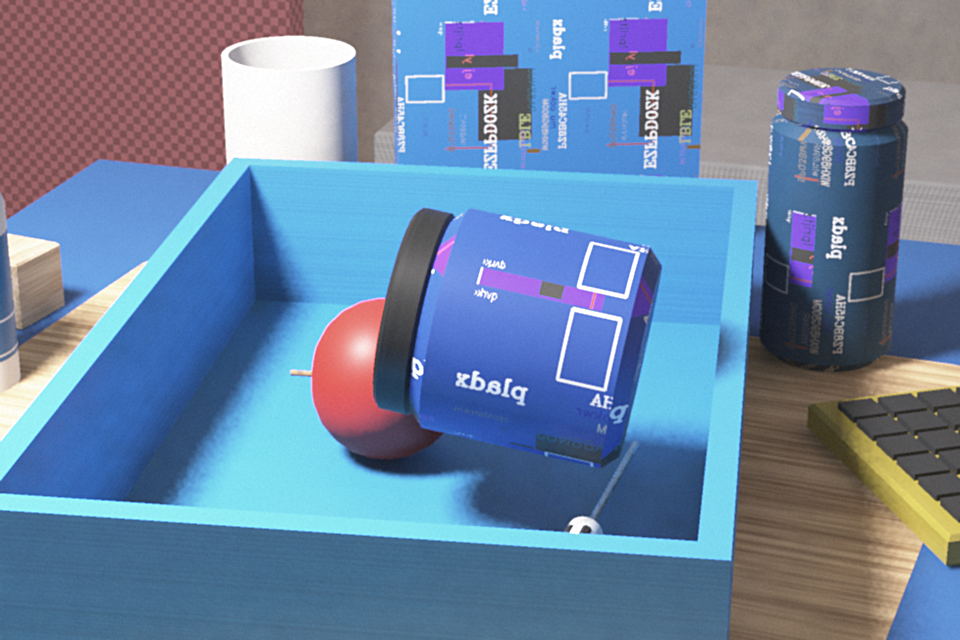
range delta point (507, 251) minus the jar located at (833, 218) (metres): -0.166
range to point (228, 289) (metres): 1.007
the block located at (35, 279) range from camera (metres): 1.035
